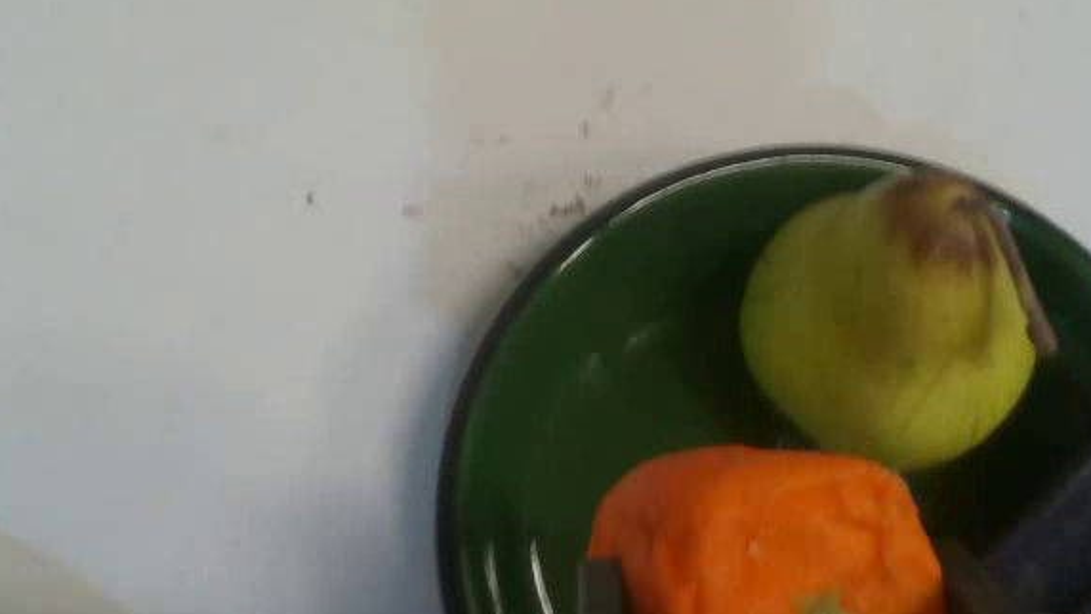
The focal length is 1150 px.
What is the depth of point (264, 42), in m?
0.350
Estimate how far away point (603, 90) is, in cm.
36.3
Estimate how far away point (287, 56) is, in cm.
35.0
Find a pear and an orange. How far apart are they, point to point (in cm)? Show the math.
Pear: pixel (885, 321), depth ≈ 28.0 cm
Orange: pixel (775, 595), depth ≈ 16.1 cm
Gap in the image plane ≈ 6.8 cm
Depth gap = 28.0 - 16.1 = 11.9 cm
Straight-line distance = √(gap in the image plane² + depth gap²) = √(6.8² + 11.9²) = 13.7 cm
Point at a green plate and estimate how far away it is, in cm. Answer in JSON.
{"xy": [542, 452], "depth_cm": 32.7}
